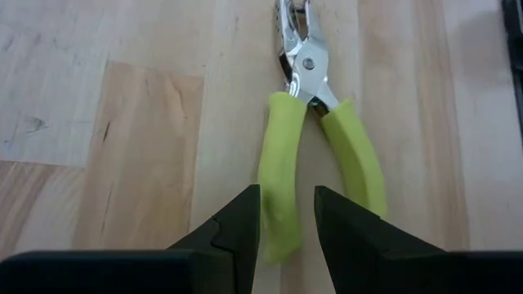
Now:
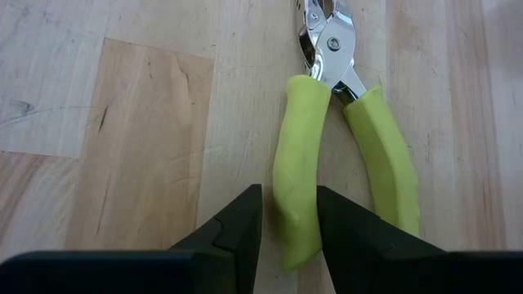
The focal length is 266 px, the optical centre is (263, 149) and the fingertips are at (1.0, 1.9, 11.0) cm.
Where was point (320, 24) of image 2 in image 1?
[296, 46]
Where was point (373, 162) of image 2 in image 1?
[347, 166]
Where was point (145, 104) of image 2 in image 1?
[144, 118]
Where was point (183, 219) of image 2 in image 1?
[178, 221]
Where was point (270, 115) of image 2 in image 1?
[254, 127]
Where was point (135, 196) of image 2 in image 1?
[135, 200]
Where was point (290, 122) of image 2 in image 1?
[272, 133]
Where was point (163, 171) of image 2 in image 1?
[159, 177]
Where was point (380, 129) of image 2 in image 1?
[351, 137]
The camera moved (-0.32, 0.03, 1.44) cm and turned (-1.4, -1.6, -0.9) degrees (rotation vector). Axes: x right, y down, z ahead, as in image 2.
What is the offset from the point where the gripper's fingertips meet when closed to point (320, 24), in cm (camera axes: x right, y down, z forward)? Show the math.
In image 1: (296, 46)
Lens distortion: small
Corrected for the turn = (296, 46) rotated by (1.4, 1.6, 0.9) degrees = (306, 39)
Parallax in y = 39 - 24 = 15 px
Pixels from centre = 39 - 149 = -110 px
Depth = (focal length · move down - pixels from centre · move ahead) / parallax = (266 · 0.03 - (-110) · 1.44) / 15 = (7.98 - (-158.4)) / 15 = 166.38 / 15 = 11.1 cm
Right of the camera = (x - centre x) · depth / focal length = (320 - 263) · 11.1 / 266 = 2.4 cm
Down from the camera = (y - centre y) · depth / focal length = (24 - 149) · 11.1 / 266 = -5.2 cm
Offset = (right, down, depth) - fingertips = (2.4, -5.2, 11.1) - (1.0, 1.9, 11.0) = (1.4, -7.1, 0.1) cm
Between the fingers? no
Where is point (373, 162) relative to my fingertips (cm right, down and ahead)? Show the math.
In image 1: (347, 166)
Lens distortion: small
Corrected for the turn = (347, 166) rotated by (1.4, 1.6, 0.9) degrees = (355, 161)
Parallax in x = 355 - 373 = -18 px
Pixels from centre = 355 - 263 = 92 px
Depth = (focal length · move right - pixels from centre · move ahead) / parallax = (266 · (-0.32) - 92 · 1.44) / (-18) = (-85.12 - 132.48) / (-18) = -217.6 / (-18) = 12.1 cm
Right of the camera = (x - centre x) · depth / focal length = (373 - 263) · 12.1 / 266 = 5.0 cm
Down from the camera = (y - centre y) · depth / focal length = (162 - 149) · 12.1 / 266 = 0.6 cm
Offset = (right, down, depth) - fingertips = (5.0, 0.6, 12.1) - (1.0, 1.9, 11.0) = (4.0, -1.3, 1.1) cm
Between the fingers? no
